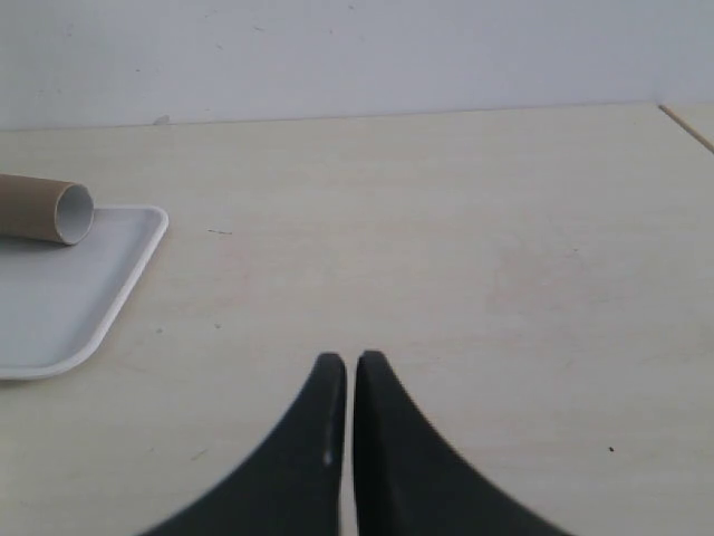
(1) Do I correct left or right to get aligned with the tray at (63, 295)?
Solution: Hmm, left.
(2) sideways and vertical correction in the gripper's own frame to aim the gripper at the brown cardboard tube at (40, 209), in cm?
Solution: Go 24.6 centimetres to the left and 5.5 centimetres down.
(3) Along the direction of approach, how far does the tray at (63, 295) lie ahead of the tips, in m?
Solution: The tray at (63, 295) is 0.276 metres ahead.
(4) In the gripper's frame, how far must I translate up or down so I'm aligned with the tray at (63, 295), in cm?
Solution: The up/down offset of the tray at (63, 295) from the tool axis, in the gripper frame, is 10.7 centimetres down.
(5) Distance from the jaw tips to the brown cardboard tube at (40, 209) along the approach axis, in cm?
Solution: Approx. 32.5 centimetres.
